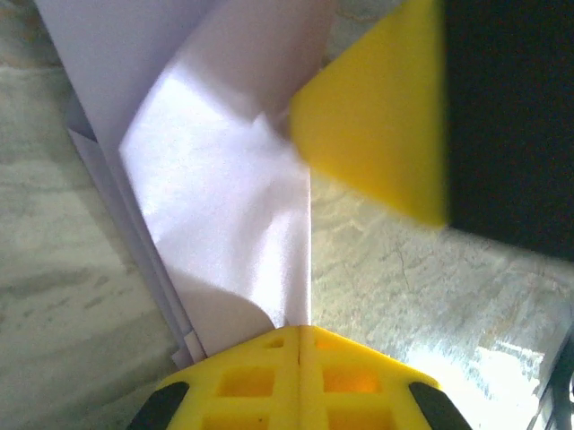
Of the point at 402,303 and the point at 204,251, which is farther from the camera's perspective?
the point at 402,303

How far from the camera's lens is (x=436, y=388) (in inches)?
2.45

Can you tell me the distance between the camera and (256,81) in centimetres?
7.9

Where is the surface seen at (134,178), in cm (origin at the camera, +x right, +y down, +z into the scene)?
(-2.9, -0.7, 6.5)

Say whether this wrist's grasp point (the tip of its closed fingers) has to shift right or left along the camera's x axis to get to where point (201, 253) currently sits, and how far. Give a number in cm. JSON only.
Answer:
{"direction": "left", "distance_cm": 2.0}

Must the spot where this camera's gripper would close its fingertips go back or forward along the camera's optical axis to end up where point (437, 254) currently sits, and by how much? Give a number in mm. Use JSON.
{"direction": "forward", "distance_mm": 49}

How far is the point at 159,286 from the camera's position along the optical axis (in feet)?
0.238

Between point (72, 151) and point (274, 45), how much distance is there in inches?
1.93

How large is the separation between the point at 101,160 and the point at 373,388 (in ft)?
0.222

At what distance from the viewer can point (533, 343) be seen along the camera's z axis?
0.221 metres

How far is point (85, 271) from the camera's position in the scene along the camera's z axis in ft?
0.211

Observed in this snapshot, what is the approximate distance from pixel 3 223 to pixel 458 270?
0.156 m

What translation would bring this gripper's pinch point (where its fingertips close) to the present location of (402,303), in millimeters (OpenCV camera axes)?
(39, -3, 35)

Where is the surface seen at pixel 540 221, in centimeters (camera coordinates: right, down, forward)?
(3.5, 0.1, 5.0)

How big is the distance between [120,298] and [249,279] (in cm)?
2.7

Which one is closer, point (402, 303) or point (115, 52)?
point (115, 52)

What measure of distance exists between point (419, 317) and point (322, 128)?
0.319ft

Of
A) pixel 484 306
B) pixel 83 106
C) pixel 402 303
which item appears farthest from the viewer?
pixel 484 306

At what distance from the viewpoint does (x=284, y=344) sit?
8.0 cm

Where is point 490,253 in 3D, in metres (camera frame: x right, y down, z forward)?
(0.098, 0.019, 0.173)

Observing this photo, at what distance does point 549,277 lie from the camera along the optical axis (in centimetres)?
23.5

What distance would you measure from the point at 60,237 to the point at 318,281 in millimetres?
65

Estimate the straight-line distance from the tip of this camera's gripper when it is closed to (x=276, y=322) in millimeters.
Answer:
11

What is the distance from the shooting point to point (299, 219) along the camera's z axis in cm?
9.0

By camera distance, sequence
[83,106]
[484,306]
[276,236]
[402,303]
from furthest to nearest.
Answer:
[484,306] → [402,303] → [276,236] → [83,106]

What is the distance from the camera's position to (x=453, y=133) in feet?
0.163

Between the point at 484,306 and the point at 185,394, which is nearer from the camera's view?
the point at 185,394
